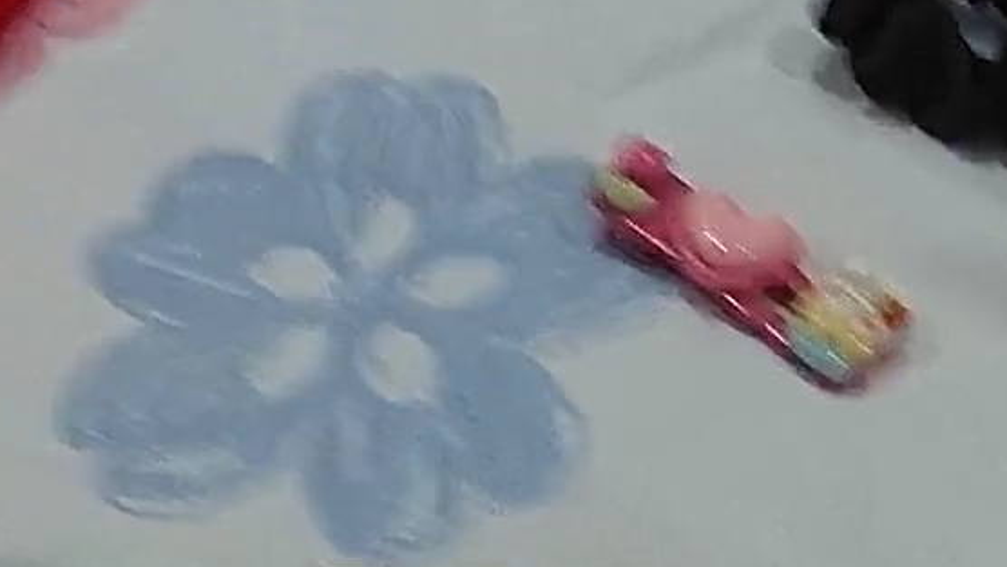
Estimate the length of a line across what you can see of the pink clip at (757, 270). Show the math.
Physical size ≈ 5.8 cm
Opposite edges: (603, 168), (889, 358)
Apparent size = √((889 - 603)² + (358 - 168)²) = 343 px
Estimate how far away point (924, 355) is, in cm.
16.7
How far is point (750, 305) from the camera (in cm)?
17.6
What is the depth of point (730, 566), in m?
0.150
